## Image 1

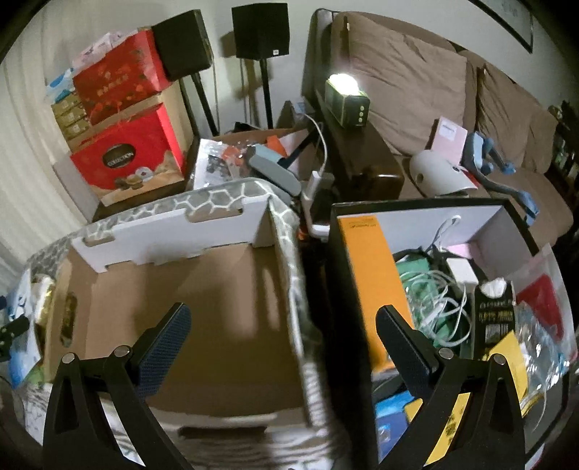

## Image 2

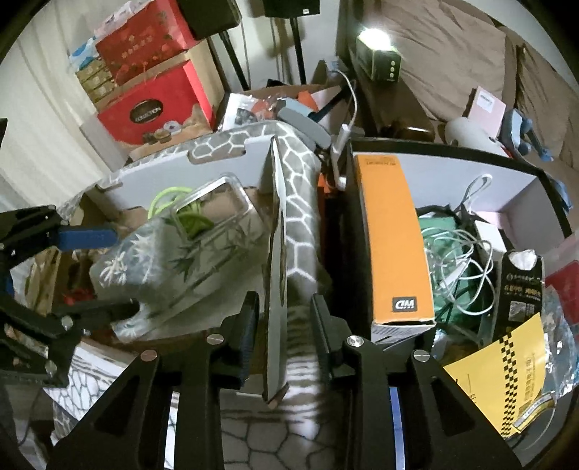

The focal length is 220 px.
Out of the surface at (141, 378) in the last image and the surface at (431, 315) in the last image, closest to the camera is the surface at (141, 378) in the last image.
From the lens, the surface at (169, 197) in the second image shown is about 247 millimetres away.
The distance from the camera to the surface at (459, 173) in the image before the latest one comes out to 259 millimetres.
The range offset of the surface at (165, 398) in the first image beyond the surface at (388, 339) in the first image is 47 millimetres.
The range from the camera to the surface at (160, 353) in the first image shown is 69 millimetres.
